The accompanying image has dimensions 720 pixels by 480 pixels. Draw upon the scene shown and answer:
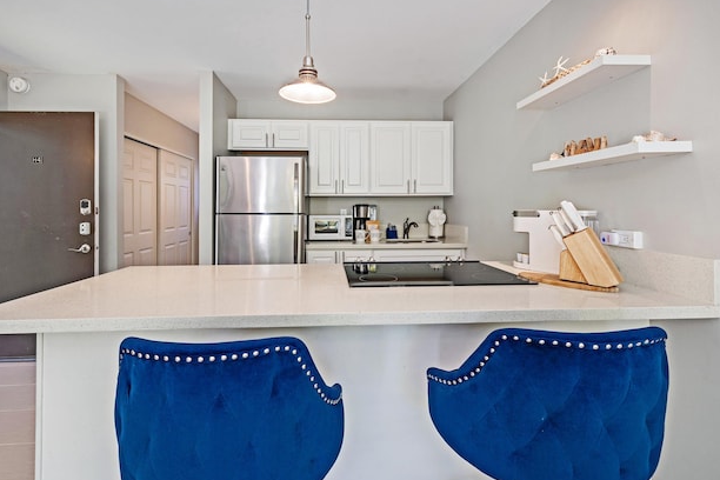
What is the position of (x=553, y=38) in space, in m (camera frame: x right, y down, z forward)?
(1.05, -1.09, 2.30)

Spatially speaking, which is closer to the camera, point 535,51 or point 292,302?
point 292,302

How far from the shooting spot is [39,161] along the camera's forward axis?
3.31 metres

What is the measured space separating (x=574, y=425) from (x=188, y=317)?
94 centimetres

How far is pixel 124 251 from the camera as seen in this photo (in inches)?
157

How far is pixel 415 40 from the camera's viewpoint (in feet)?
9.43

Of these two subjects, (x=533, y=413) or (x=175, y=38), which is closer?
(x=533, y=413)

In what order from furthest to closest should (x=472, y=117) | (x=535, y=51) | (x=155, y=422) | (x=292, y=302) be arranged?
(x=472, y=117), (x=535, y=51), (x=292, y=302), (x=155, y=422)

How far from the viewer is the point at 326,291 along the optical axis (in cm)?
145

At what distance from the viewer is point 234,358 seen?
2.65 ft

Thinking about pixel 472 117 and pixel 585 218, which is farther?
pixel 472 117

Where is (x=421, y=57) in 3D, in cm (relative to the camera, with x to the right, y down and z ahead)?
(46, -138, 318)

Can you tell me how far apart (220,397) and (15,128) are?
11.9 feet

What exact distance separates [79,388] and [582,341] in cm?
141

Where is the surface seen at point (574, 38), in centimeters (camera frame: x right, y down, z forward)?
(107, -100, 211)

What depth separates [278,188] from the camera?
11.5 feet

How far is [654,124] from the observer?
1.58 meters

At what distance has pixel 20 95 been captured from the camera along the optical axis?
349 cm

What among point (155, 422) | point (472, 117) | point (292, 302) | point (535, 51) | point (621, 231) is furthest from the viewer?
point (472, 117)

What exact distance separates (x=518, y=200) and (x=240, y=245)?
2.19 m

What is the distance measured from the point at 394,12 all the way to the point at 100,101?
8.69 feet

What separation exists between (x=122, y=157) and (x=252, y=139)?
1.13 metres

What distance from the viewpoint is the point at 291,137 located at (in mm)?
3957
